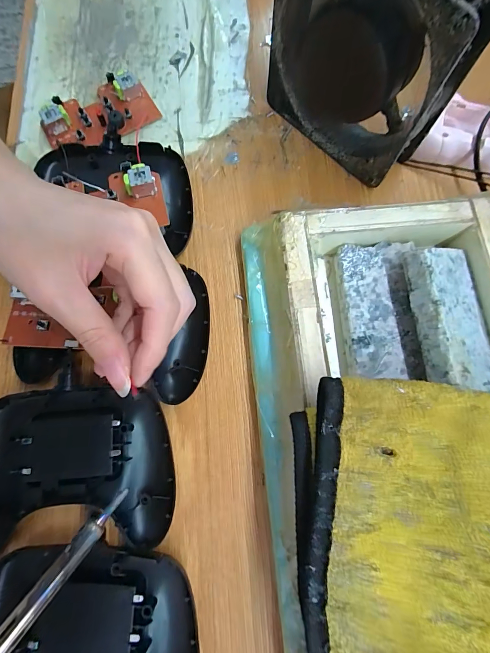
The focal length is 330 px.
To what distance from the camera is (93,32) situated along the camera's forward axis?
282 millimetres

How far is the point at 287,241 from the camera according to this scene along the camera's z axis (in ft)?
0.666

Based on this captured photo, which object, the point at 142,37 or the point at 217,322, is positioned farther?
the point at 142,37

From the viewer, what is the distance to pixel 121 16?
0.288 meters

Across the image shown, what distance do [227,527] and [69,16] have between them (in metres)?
0.449

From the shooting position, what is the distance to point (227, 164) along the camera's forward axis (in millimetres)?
260

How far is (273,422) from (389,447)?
6.8 centimetres

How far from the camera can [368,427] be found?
0.158 metres

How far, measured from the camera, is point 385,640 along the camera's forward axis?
0.151 metres

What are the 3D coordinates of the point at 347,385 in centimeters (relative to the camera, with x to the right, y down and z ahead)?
(4.8, 2.6, 16.1)

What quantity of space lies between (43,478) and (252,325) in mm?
158

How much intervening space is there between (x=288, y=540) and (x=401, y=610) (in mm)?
59

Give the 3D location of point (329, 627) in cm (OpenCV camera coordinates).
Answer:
(3.5, 12.4, 15.0)

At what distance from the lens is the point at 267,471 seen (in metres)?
0.206

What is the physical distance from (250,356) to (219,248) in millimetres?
83

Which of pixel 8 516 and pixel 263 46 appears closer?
pixel 8 516

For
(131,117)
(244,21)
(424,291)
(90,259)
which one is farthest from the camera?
(244,21)

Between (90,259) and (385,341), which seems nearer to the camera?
(90,259)

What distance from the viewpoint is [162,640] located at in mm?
194

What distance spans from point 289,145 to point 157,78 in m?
0.134

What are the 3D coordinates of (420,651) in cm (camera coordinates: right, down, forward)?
(7.2, 13.3, 15.1)

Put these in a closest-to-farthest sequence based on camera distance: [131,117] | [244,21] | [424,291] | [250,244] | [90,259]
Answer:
[90,259] < [424,291] < [250,244] < [131,117] < [244,21]

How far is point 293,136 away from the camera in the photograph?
10.50 inches
